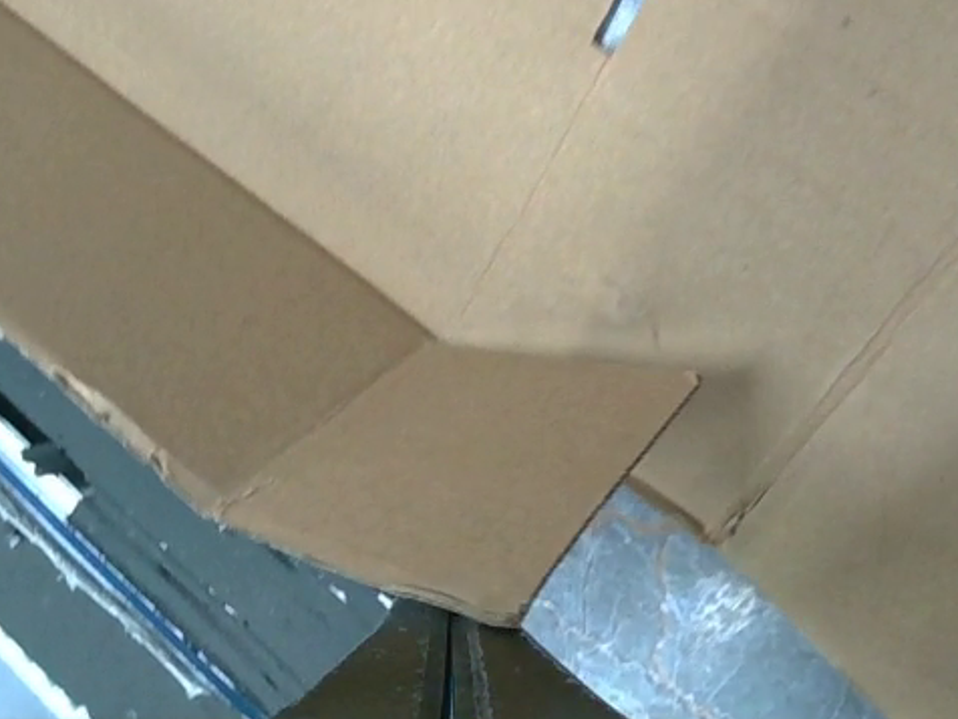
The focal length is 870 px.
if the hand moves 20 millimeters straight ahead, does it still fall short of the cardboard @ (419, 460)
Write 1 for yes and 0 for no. 0
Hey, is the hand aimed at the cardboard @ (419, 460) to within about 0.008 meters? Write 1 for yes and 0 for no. 0
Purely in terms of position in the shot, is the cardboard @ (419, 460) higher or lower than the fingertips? higher
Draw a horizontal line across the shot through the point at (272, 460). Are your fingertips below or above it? below
